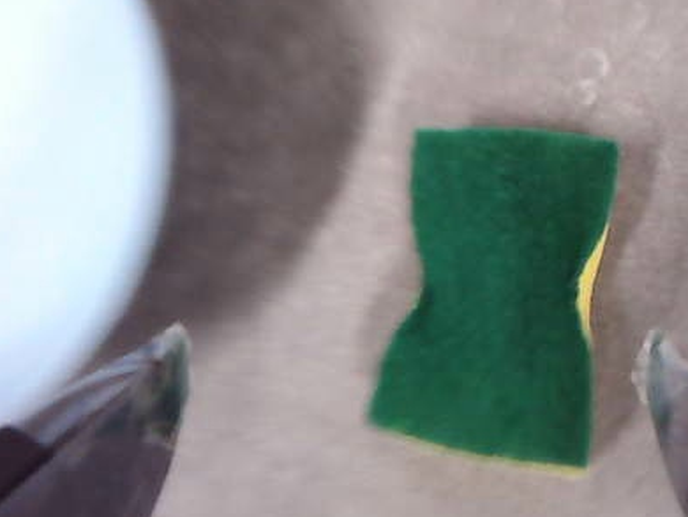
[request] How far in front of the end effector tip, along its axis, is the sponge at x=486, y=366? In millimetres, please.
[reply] about 89 mm
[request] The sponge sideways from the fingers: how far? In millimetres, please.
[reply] 20 mm right
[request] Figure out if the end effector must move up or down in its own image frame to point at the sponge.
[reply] down
